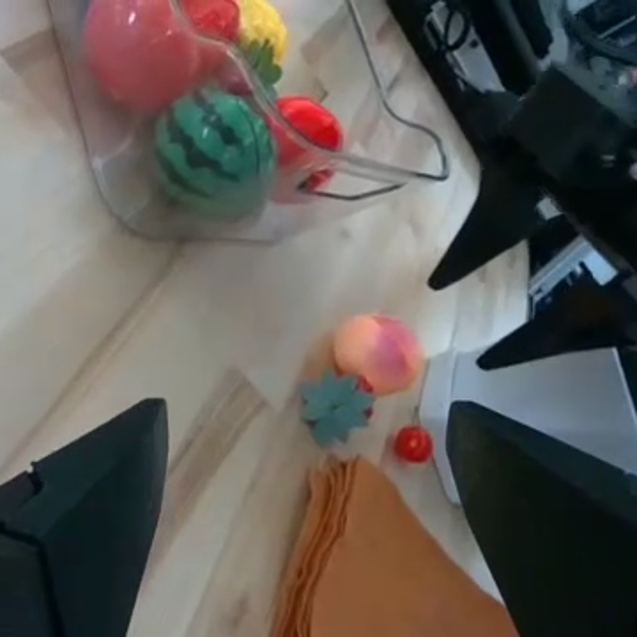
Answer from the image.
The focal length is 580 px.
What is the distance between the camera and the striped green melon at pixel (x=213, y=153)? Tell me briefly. Estimated at 9.9 inches.
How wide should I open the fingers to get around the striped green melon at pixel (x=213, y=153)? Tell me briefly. Best guess: 2.1 inches.
